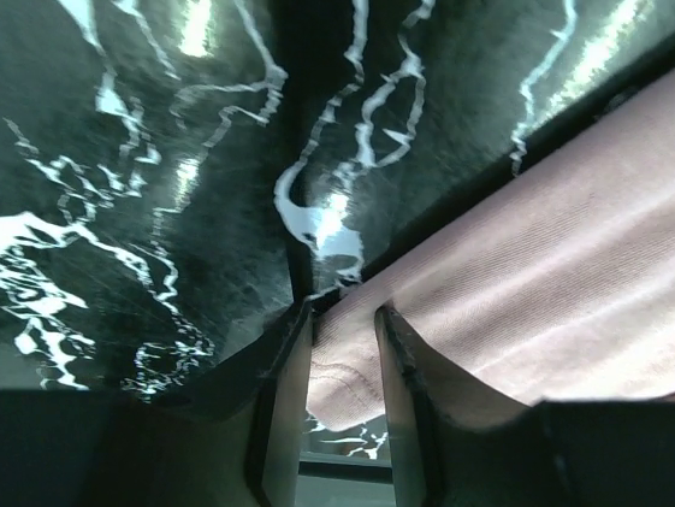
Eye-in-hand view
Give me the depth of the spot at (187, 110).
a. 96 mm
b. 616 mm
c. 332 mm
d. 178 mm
a
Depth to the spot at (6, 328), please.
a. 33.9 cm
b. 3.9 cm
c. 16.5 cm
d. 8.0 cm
c
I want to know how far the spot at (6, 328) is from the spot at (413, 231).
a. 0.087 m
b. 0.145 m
b
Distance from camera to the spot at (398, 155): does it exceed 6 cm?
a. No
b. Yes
b
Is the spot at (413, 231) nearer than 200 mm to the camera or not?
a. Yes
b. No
a
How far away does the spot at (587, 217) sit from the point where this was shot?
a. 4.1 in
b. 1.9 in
a
